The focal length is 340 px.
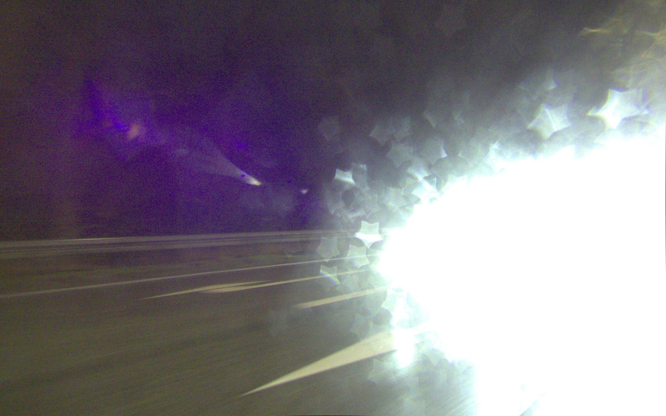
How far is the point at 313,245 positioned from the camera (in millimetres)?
11799

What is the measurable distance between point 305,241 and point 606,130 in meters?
48.1

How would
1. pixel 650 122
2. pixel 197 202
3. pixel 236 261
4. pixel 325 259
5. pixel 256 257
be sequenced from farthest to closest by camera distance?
pixel 650 122
pixel 197 202
pixel 325 259
pixel 256 257
pixel 236 261

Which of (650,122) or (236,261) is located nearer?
(236,261)

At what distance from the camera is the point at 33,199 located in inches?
496

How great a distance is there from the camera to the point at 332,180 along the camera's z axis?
60.2 ft

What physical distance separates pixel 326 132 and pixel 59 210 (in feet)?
33.5

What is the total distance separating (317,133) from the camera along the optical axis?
17.7 meters

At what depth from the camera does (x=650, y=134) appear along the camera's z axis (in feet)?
131

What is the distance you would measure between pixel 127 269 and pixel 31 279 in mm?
1493

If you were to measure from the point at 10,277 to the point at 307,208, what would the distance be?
37.4 ft

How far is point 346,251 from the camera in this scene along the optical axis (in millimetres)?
11264

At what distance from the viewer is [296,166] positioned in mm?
18194

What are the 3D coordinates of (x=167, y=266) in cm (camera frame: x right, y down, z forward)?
(-354, 131, 755)

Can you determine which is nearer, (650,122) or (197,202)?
(197,202)

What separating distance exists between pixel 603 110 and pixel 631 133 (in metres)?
5.23

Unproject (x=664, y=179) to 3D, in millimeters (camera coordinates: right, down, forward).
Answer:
(61604, -4293, 63247)

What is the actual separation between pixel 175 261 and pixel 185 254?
275 mm

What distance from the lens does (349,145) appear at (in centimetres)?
1645

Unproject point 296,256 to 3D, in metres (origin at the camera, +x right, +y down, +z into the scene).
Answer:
(-0.90, 1.41, 9.63)

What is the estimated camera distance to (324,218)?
18.1 meters

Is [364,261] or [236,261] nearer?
[236,261]

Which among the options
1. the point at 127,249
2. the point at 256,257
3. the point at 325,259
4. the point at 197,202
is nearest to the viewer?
the point at 127,249
